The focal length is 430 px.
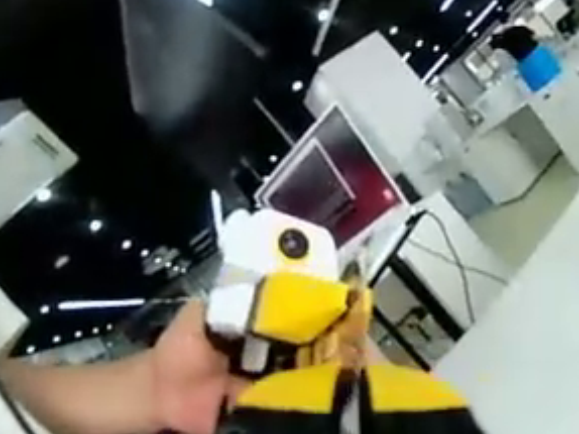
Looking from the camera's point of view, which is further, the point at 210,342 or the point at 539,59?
the point at 539,59

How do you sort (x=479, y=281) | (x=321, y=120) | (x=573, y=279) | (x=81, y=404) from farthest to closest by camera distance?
1. (x=479, y=281)
2. (x=321, y=120)
3. (x=573, y=279)
4. (x=81, y=404)

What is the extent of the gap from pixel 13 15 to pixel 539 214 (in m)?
3.786

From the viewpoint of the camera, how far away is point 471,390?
441mm

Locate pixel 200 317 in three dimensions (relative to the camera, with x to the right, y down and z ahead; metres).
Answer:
(-0.055, 0.062, 0.253)

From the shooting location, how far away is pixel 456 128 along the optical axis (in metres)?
3.978

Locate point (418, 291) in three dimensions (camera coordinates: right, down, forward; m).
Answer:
(0.281, 0.169, 0.896)

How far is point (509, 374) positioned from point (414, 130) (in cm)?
444.1

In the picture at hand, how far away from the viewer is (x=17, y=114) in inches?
80.50

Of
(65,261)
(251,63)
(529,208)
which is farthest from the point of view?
(65,261)

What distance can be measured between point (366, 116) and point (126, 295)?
4219 millimetres

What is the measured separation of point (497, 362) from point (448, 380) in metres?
0.078

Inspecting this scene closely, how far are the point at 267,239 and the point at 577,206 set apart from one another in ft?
2.044

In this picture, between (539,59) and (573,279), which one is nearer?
(573,279)

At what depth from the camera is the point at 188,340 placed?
0.255m

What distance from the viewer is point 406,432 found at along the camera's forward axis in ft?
0.259

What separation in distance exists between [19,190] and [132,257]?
3.009 meters

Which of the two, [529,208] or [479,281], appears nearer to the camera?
[479,281]

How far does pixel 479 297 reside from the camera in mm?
2051

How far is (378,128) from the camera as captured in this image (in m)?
4.570

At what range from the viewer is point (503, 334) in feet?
1.621

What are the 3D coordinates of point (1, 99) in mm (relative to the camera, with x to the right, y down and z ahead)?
(-1888, -680, 2185)

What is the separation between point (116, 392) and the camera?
0.283 meters
